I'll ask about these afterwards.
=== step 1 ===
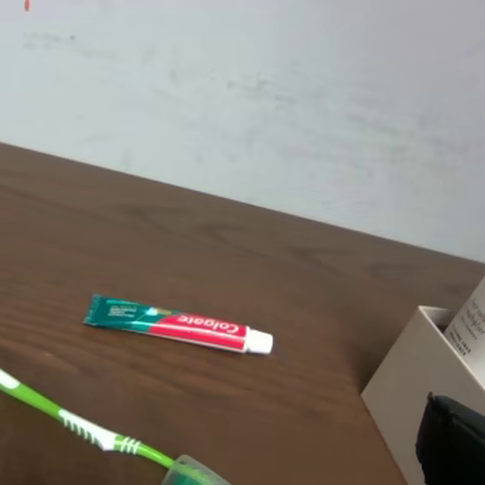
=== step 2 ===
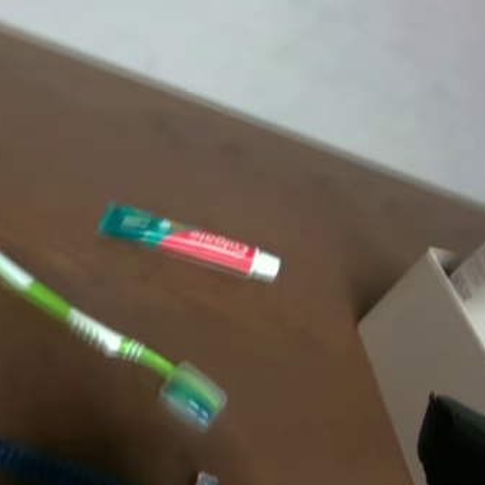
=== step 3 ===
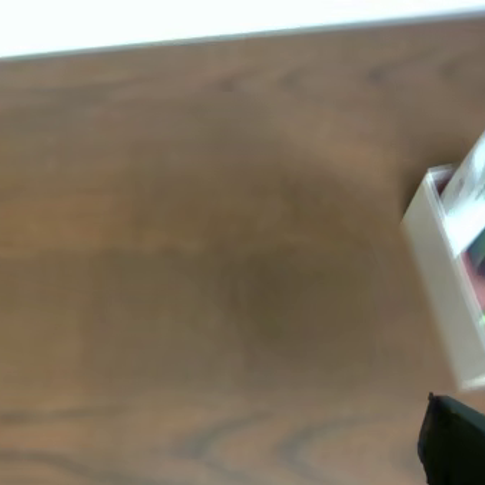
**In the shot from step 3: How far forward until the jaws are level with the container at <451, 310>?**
Approximately 0.295 meters.

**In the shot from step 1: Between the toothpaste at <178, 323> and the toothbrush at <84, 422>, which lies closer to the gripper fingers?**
That's the toothbrush.

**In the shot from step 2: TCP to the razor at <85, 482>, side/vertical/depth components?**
I'd say 0.050 meters to the left, 0.129 meters down and 0.087 meters forward.

